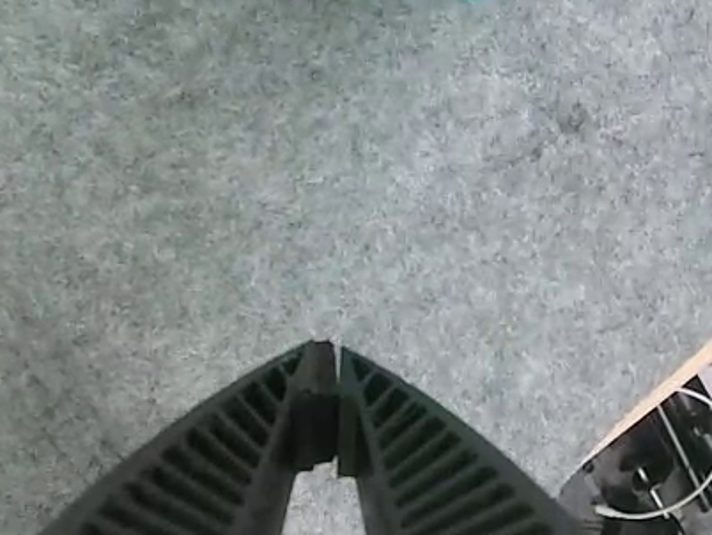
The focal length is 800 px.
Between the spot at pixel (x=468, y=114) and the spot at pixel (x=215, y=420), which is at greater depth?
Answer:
spot at pixel (x=468, y=114)
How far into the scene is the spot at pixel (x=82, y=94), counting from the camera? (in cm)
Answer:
24.2
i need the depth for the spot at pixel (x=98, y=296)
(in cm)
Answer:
24.5
